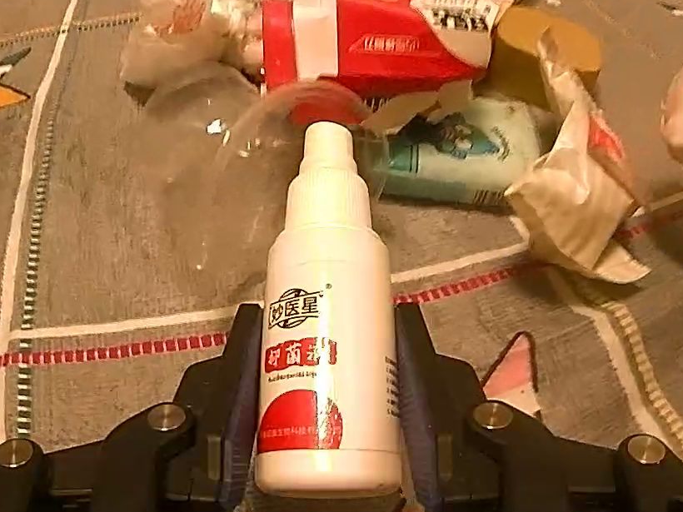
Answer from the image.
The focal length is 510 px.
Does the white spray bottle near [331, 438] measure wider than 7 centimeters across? No.
